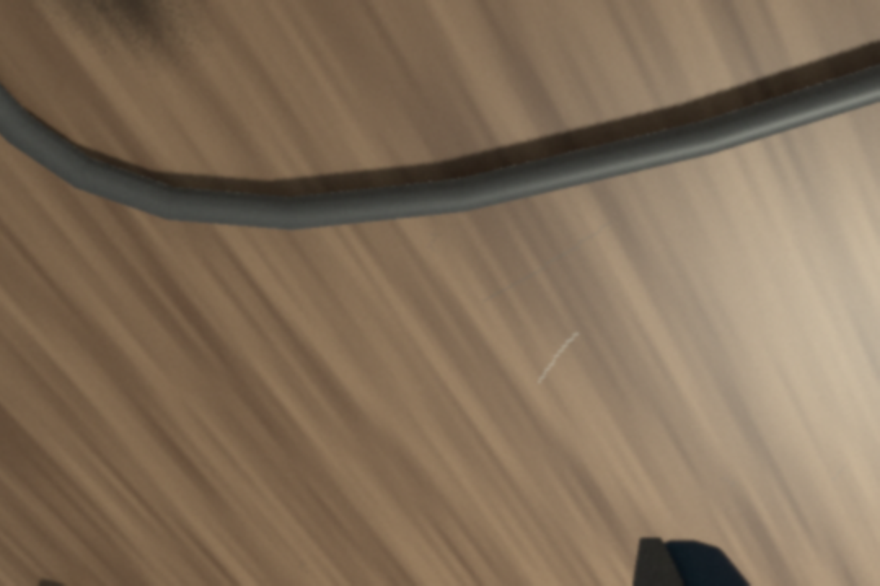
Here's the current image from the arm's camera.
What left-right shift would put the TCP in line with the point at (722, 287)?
Right 7.5 cm
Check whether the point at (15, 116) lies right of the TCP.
No
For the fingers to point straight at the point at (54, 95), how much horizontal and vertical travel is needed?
Left 4.0 cm, then up 3.5 cm
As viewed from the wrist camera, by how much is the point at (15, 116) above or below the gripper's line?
Up 3.3 cm
